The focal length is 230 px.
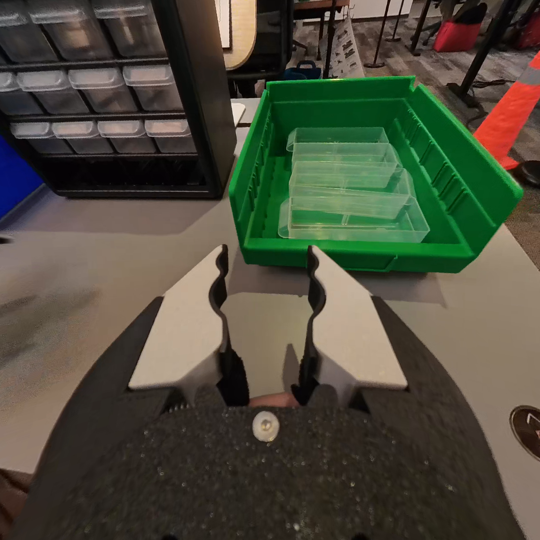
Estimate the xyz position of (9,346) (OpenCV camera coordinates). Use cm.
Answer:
(-25.3, 7.4, 22.0)

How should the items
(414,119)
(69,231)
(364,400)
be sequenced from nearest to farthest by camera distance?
(364,400)
(414,119)
(69,231)

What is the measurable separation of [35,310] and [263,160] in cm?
30.7

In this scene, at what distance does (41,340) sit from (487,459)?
322 mm

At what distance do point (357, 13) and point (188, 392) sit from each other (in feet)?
22.86

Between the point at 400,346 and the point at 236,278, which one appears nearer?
the point at 400,346

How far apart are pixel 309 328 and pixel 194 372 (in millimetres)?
39

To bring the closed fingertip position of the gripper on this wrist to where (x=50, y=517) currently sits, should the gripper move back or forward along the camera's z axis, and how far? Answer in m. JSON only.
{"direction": "back", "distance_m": 0.111}

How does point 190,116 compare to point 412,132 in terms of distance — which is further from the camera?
point 412,132

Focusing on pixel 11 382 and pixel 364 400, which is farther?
pixel 11 382

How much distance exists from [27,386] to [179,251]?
0.18 metres

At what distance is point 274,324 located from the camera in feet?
0.72

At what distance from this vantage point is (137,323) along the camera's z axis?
0.262 feet

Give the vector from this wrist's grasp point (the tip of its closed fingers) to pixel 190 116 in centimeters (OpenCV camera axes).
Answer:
(-8.7, -15.4, 9.7)

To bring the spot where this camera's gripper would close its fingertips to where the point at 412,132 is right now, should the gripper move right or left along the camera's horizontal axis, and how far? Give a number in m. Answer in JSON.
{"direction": "right", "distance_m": 0.191}

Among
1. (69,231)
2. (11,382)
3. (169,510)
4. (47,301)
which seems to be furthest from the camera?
(69,231)

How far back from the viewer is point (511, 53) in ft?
9.24

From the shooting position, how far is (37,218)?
0.34 meters

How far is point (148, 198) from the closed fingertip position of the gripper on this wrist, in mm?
295

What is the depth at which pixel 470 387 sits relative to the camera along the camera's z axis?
177 mm

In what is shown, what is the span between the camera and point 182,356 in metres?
0.07

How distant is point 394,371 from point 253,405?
0.15 metres

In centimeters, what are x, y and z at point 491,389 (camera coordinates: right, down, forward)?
(17.2, 9.2, 17.6)

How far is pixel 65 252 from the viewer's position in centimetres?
29.4

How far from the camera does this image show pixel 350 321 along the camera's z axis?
0.264 feet

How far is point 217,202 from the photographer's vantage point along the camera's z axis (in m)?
0.34

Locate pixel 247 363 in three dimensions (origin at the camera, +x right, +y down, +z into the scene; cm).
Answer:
(-2.0, 8.2, 19.8)
